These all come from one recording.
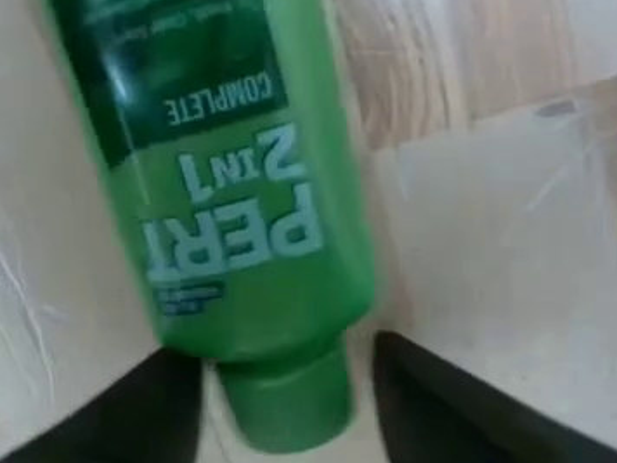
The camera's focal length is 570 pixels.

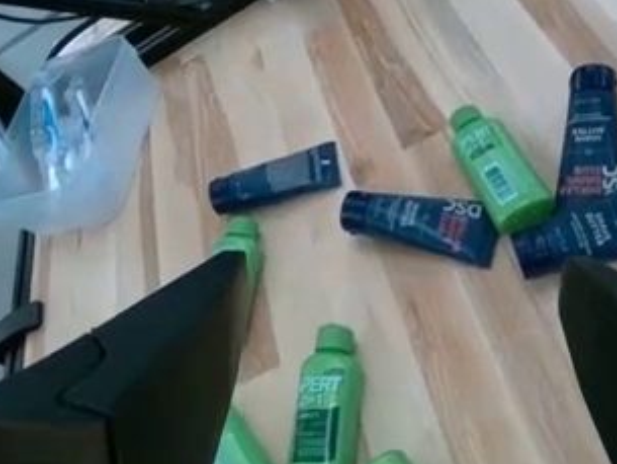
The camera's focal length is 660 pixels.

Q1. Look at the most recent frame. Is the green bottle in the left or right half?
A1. Right

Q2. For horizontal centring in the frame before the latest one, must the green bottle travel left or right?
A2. Right

